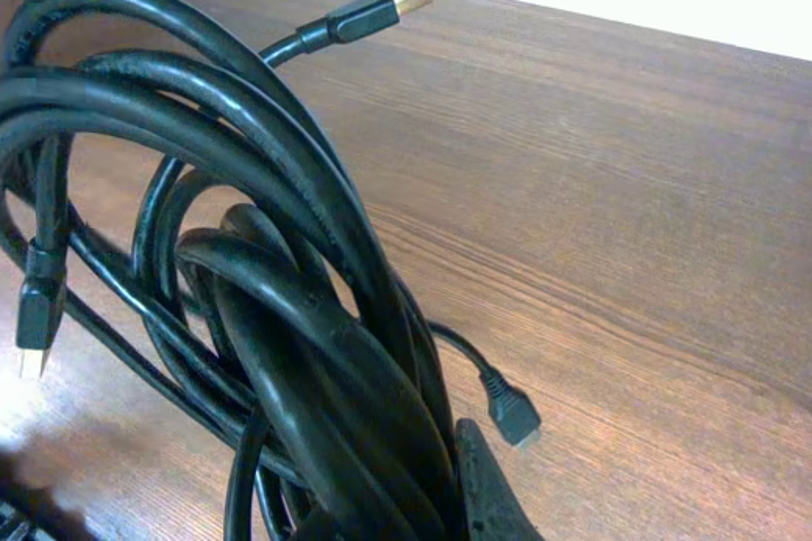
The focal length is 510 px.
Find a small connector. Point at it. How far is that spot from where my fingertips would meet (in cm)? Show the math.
Where the fingertips would meet: at (430, 445), depth: about 9.5 cm
Small connector: at (514, 415), depth: about 38.2 cm
Forward = object depth - fingertip depth = 38.2 - 9.5 = 28.7 cm
Right of the fingertips: about 6.3 cm
Down from the fingertips: about 8.3 cm
Distance = sqrt(forward^2 + right^2 + down^2) = sqrt(28.7^2 + 6.3^2 + 8.3^2) = 30.5 cm
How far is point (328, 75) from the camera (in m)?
0.630
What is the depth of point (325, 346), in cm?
7.0
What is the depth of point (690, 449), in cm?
37.0
